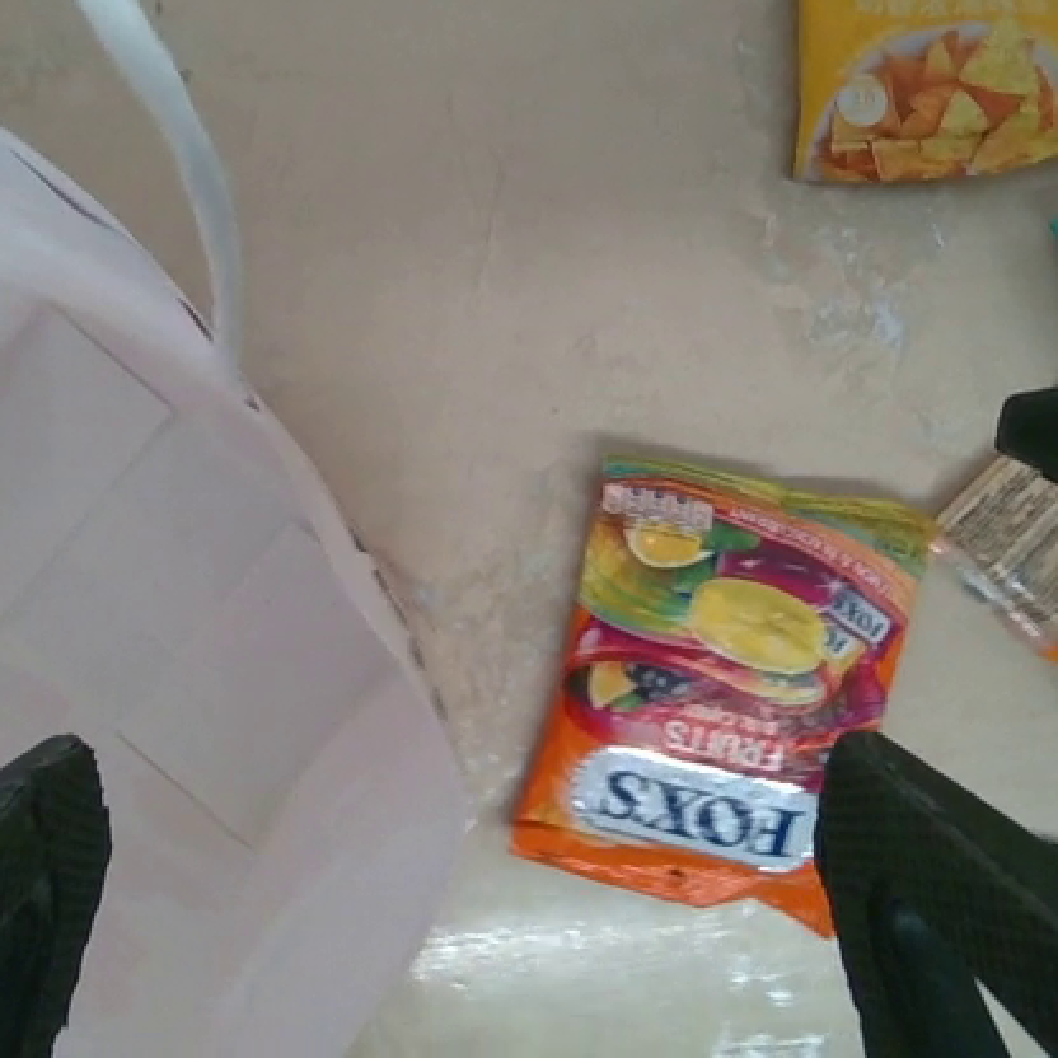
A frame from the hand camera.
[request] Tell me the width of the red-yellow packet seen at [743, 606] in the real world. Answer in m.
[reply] 0.120 metres
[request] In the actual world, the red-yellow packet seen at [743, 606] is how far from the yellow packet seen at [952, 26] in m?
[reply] Best guess: 0.250 metres.
